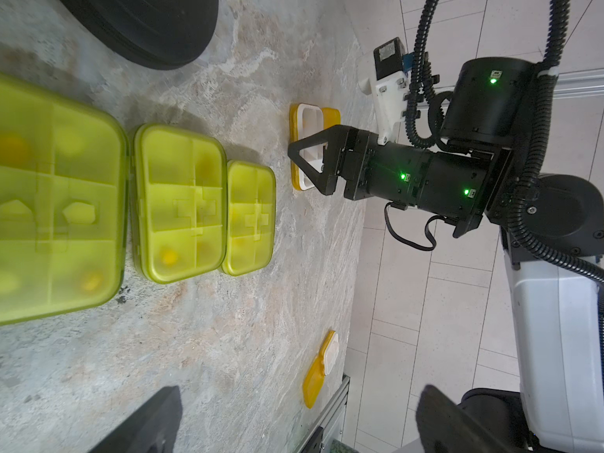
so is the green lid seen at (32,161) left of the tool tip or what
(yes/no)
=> yes
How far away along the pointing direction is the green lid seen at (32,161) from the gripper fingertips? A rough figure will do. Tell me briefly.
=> 5 cm.
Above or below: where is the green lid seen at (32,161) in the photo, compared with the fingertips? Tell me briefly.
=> The green lid seen at (32,161) appears above the fingertips in the photo.
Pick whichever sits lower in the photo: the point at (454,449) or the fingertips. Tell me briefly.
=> The point at (454,449) is lower in the photo.
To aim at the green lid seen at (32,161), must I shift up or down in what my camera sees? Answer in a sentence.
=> It's up.
